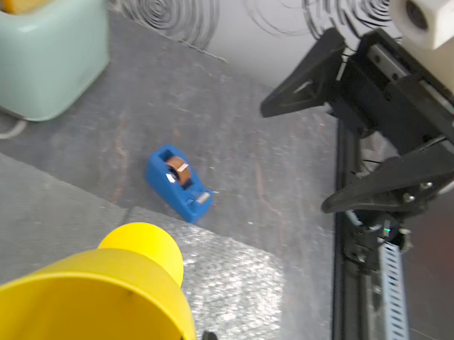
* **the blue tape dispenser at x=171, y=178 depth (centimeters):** 42.3
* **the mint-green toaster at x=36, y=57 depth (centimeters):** 36.7
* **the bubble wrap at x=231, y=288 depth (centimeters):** 41.1
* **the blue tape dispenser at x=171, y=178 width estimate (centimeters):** 6.4
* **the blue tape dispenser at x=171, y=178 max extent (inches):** 4.6
